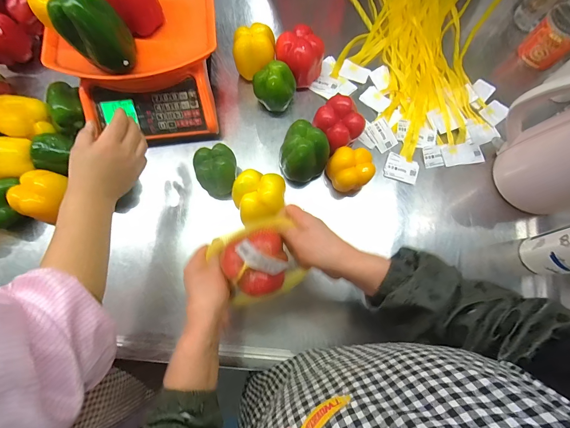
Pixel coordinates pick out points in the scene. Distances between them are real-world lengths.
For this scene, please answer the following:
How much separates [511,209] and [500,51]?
0.422m

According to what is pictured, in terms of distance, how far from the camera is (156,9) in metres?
0.471

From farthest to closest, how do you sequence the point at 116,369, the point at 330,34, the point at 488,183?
the point at 330,34 → the point at 488,183 → the point at 116,369

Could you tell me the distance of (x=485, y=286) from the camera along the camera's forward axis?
1.070 ft

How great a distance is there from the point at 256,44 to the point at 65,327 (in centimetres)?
52.6

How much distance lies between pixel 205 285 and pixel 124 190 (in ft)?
0.607

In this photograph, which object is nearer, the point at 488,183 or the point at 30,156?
the point at 30,156

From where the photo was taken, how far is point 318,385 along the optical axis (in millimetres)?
249

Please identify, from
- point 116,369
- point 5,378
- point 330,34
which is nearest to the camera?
point 5,378

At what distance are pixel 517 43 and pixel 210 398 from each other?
2.990 ft

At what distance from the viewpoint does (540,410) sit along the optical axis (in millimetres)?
164

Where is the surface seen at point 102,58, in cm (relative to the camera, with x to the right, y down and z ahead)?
(-28.0, -23.8, 43.6)

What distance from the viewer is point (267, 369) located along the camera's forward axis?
447 mm

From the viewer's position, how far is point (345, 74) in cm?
61.2

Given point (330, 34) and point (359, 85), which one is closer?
point (359, 85)

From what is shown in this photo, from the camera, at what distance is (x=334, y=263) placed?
0.342 metres

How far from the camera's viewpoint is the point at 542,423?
0.159 m

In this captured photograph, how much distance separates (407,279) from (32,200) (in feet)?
1.855

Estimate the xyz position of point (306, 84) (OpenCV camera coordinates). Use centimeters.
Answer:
(4.6, -26.9, 59.1)

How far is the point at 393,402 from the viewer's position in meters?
0.201

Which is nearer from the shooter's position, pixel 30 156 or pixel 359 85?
pixel 30 156

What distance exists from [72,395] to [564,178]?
29.94 inches

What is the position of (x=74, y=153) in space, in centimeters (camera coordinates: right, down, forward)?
(-28.7, -8.2, 38.9)
